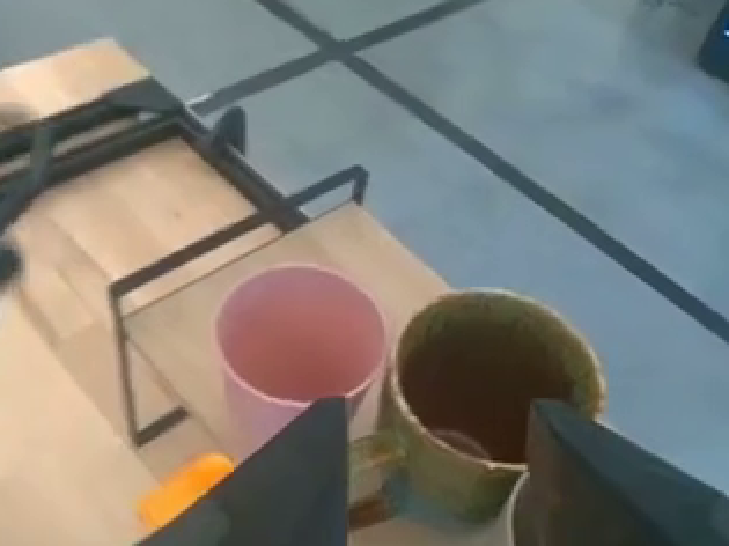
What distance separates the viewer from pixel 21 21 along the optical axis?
2.341 metres

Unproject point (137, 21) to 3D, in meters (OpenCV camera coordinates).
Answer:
(-0.706, -0.781, 2.421)

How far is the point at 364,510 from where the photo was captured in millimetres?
372

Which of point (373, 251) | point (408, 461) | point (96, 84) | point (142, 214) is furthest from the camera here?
point (96, 84)

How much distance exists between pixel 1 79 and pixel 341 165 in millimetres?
1312

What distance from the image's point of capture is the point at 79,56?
0.877m

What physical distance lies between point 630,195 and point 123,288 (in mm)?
1977

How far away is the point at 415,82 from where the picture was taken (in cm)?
241.8

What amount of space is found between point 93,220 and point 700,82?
2.477 metres

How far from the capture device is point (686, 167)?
230.8 cm

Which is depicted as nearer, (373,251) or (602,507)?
(602,507)

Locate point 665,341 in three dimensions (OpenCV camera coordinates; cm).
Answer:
(73.4, 16.7, 182.1)

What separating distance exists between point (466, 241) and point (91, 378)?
4.749 ft

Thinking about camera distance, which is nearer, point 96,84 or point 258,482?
point 258,482

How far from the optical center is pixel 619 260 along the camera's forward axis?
6.573 ft

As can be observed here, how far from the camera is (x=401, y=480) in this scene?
355 mm

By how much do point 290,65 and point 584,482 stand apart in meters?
2.403

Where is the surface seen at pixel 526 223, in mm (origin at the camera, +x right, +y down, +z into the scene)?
(437, -132, 2043)

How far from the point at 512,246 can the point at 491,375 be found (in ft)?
5.290

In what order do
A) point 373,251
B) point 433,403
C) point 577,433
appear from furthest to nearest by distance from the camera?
1. point 373,251
2. point 433,403
3. point 577,433

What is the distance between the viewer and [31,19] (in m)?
2.347

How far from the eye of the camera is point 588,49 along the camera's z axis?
2.692 m

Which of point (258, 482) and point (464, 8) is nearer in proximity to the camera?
point (258, 482)
